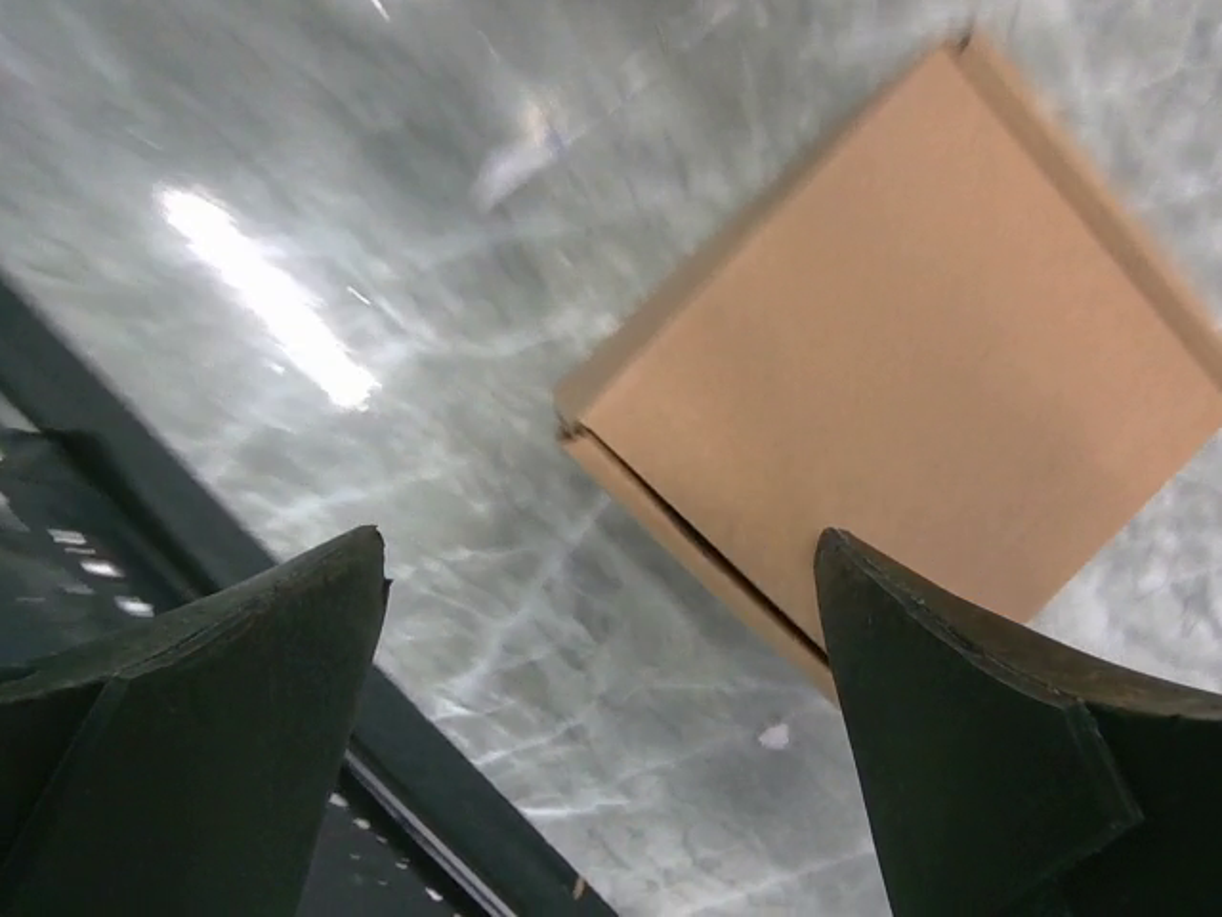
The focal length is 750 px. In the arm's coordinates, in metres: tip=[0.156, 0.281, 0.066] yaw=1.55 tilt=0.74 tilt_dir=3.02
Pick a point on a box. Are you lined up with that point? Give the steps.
Box: pixel (936, 354)
Spot straight below the gripper: (588, 490)
Error right in the image ≈ 0.068 m
Error up in the image ≈ 0.037 m
Image right, in the arm's axes = (cos(yaw), sin(yaw)) = (cos(1.55), sin(1.55)) = (0.021, 1.000)
Image up, in the arm's axes = (-sin(yaw), cos(yaw)) = (-1.000, 0.021)
Move = error right * image right + error up * image up = 0.068 * (0.021, 1.000) + 0.037 * (-1.000, 0.021) = (-0.036, 0.069) m
Goal = tip + move = (0.156, 0.281) + (-0.036, 0.069) = (0.120, 0.350) m
Length of the move = sqrt((-0.036)^2 + 0.069^2) = 0.078 m
Lined up (within 0.02 m)? 0.078 >= 0.02, so no
